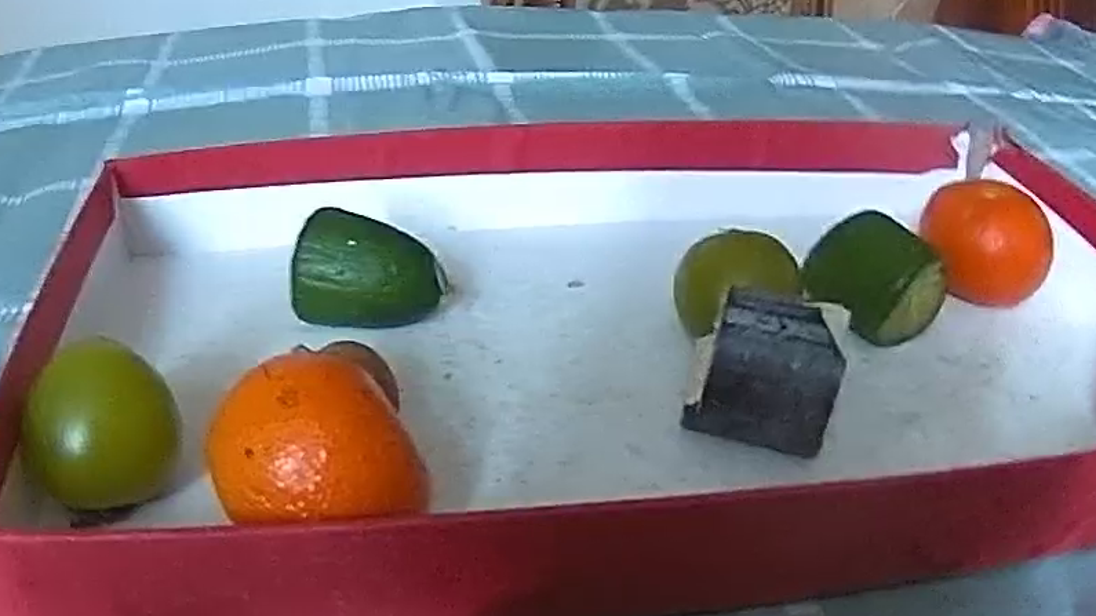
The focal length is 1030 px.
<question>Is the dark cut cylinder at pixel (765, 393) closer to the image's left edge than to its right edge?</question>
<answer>no</answer>
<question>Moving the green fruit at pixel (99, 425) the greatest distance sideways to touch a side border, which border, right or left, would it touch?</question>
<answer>right</answer>
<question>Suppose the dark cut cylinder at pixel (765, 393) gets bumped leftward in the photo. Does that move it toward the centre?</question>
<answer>yes</answer>
